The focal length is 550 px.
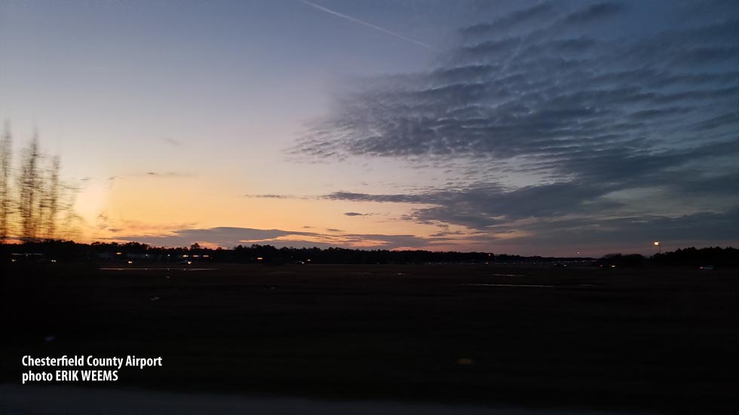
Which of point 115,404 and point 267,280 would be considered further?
point 267,280

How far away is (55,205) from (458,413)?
12.4m

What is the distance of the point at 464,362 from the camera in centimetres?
1044

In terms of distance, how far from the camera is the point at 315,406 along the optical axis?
730cm

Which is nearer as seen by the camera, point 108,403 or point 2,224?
point 108,403

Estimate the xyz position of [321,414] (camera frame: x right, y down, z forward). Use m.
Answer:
(-0.60, 2.59, 6.88)

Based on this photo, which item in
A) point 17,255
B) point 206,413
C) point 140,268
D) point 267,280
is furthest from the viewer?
point 140,268

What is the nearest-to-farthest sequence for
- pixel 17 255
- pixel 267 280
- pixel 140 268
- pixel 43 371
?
pixel 43 371
pixel 17 255
pixel 267 280
pixel 140 268

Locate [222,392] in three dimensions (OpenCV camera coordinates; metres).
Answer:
(-2.13, 2.68, 7.96)

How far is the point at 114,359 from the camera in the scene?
10031mm

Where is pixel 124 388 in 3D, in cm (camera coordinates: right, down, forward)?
(-362, 268, 814)

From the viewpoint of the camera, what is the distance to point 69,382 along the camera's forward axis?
828cm

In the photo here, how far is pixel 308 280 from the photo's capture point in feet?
140

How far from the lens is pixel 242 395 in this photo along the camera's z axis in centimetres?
784

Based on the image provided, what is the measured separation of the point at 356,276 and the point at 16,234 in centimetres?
3955

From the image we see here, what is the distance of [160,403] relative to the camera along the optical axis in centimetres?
730

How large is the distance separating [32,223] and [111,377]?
7668 mm

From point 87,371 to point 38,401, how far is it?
1.74 metres

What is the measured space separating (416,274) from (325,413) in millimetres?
55387

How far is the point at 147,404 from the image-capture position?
725 centimetres

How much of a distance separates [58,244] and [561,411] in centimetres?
1315

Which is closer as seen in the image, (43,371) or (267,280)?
(43,371)

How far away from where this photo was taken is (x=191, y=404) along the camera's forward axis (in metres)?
7.25
